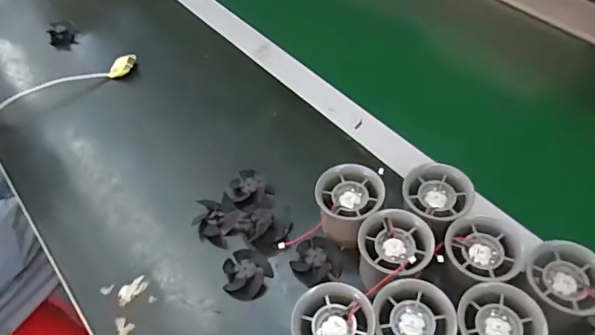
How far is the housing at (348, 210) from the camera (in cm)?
41.3
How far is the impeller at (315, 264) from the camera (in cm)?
41.1
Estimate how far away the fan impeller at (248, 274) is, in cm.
40.7
